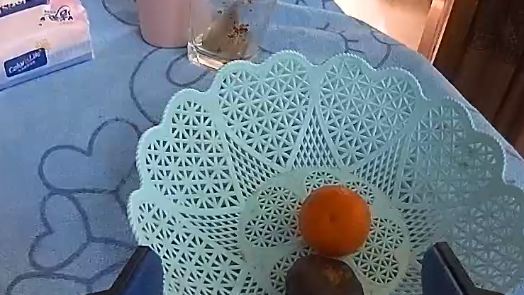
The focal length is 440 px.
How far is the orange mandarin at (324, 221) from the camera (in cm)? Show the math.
Actual span ~ 4.0 cm
Opposite edges: (297, 221), (371, 221)
Span in pixels = 371 - 297 = 74 px
Distance from the camera = focal length * actual span / span in pixels = 440 * 4.0 / 74 = 23.8 cm
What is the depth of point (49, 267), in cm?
20.8
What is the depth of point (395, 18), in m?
2.47
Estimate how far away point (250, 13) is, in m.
0.33
